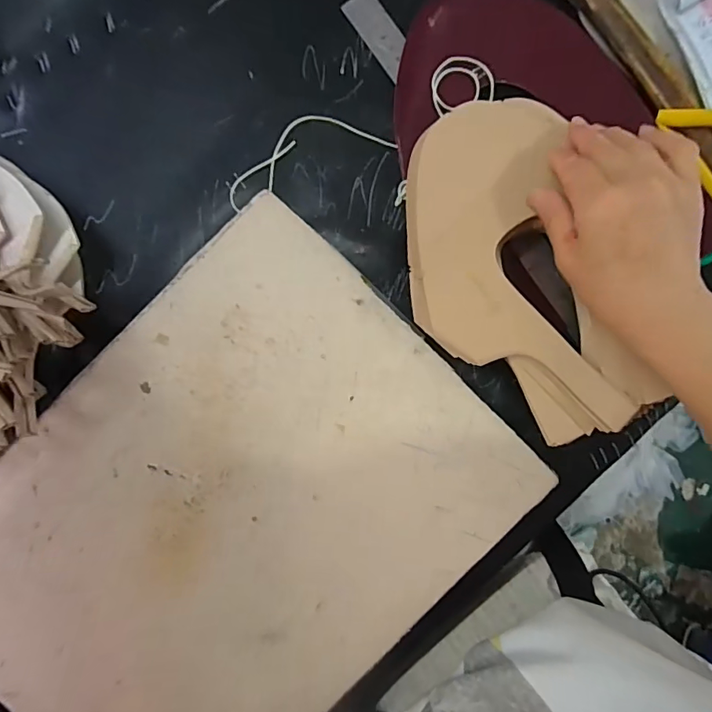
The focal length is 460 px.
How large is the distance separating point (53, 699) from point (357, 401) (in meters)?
0.31

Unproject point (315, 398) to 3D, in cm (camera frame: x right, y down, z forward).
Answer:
(-2.8, 3.2, 32.6)

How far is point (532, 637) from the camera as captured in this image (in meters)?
0.28

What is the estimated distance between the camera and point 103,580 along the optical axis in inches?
12.73

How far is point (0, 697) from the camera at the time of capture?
1.031ft

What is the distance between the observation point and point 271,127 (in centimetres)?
37.5

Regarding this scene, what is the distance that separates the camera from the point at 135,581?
12.72 inches

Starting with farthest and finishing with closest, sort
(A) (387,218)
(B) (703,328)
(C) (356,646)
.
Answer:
(A) (387,218)
(C) (356,646)
(B) (703,328)

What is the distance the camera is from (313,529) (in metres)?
0.32

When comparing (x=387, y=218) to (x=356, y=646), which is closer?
(x=356, y=646)

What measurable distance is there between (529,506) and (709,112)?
1.001ft

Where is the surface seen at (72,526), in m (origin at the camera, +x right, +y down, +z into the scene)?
(-0.202, 0.124, 0.327)

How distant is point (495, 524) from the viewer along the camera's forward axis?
31.4cm

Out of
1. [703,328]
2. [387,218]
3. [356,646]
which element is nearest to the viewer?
[703,328]

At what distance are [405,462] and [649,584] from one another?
1105mm

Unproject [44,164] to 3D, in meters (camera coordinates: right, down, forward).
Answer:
(-0.240, -0.145, 0.382)

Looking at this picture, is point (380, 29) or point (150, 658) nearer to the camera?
point (150, 658)

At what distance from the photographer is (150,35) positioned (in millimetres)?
391

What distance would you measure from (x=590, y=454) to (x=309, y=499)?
21.7cm

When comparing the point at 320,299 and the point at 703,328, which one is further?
the point at 320,299

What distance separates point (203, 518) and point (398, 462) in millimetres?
146

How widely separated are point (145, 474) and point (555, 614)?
0.994 feet

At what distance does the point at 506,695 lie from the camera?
251 millimetres
